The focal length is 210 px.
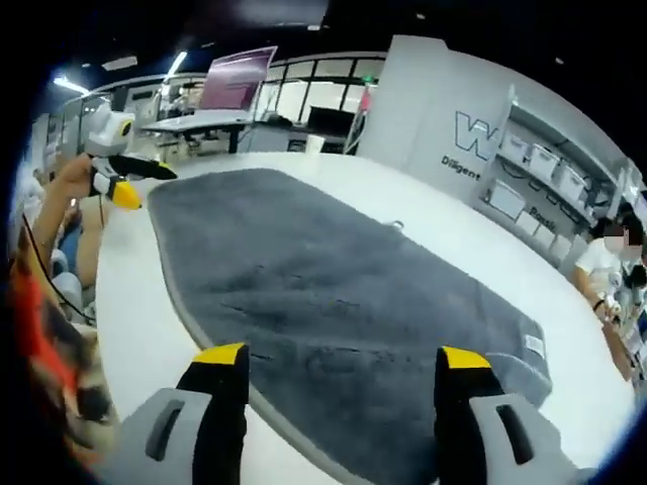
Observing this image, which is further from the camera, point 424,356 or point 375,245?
point 375,245

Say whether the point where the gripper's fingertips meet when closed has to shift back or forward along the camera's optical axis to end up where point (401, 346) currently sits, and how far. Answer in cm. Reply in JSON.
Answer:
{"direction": "forward", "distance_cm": 4.1}

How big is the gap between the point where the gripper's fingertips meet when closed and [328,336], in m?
0.041

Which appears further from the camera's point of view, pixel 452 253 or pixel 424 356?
pixel 452 253

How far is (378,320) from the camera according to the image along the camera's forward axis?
7.42 inches

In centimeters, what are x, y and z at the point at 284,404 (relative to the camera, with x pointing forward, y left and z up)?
(10.9, 3.2, -9.8)

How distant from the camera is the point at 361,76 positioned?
2831 mm

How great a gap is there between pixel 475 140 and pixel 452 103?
55.2 cm

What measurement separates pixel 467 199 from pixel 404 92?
1586mm

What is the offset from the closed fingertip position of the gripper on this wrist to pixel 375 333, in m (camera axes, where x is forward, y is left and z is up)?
(0.048, -0.025, -0.017)

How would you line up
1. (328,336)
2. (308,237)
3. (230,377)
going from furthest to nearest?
(308,237) > (328,336) > (230,377)

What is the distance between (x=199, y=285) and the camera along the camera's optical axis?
0.550 ft

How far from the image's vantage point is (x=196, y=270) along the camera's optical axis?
181 millimetres

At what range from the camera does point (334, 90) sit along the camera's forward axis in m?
3.239

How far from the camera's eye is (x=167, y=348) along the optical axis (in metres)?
0.113

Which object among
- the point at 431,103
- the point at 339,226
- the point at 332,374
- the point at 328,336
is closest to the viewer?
the point at 332,374

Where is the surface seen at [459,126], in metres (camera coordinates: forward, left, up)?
(1.952, -1.520, 1.519)

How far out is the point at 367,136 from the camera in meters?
2.563

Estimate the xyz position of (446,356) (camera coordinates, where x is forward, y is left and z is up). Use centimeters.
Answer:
(8.5, -5.4, -5.1)

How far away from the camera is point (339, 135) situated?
2616 millimetres

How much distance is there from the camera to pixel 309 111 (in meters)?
3.473

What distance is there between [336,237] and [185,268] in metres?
0.196

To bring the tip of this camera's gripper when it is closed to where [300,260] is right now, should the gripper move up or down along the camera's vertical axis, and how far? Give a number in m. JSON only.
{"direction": "up", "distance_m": 0.045}

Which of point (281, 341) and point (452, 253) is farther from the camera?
point (452, 253)

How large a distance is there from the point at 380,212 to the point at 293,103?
4810 mm

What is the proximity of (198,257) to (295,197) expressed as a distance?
0.748 ft

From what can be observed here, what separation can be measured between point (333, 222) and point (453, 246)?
26.5cm
